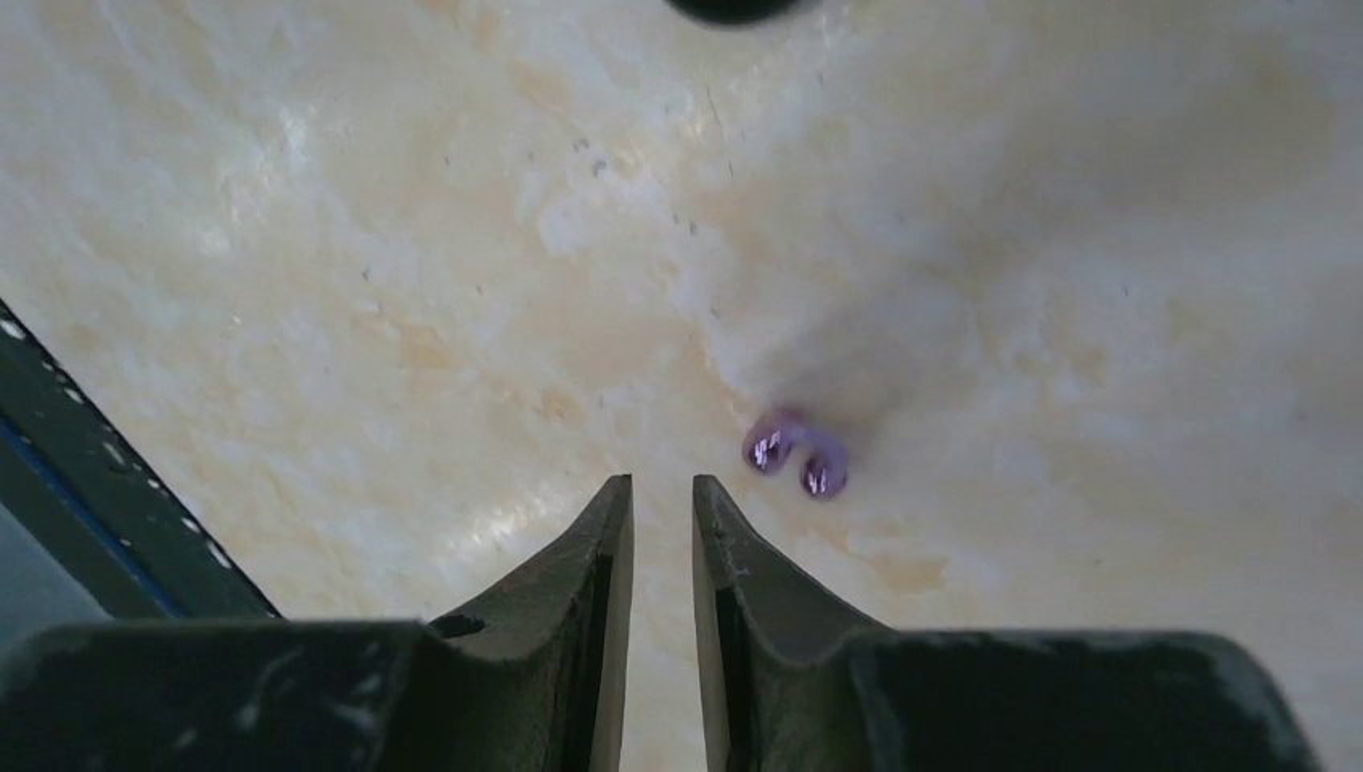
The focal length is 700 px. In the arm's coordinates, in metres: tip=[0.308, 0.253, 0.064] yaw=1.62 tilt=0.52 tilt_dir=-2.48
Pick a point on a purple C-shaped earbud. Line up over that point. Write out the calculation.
Purple C-shaped earbud: pixel (783, 430)
Going straight down, the gripper lands at: (721, 393)
Error right in the image ~ 0.018 m
Error up in the image ~ -0.008 m
Image right, in the arm's axes = (cos(yaw), sin(yaw)) = (cos(1.62), sin(1.62)) = (-0.049, 0.999)
Image up, in the arm's axes = (-sin(yaw), cos(yaw)) = (-0.999, -0.049)
Move = error right * image right + error up * image up = 0.018 * (-0.049, 0.999) + (-0.008) * (-0.999, -0.049) = (0.007, 0.018) m
Target = tip + move = (0.308, 0.253) + (0.007, 0.018) = (0.315, 0.271) m
Length of the move = sqrt(0.007**2 + 0.018**2) = 0.019 m
Already lined up (within 0.02 m)? 0.019 < 0.02, so yes
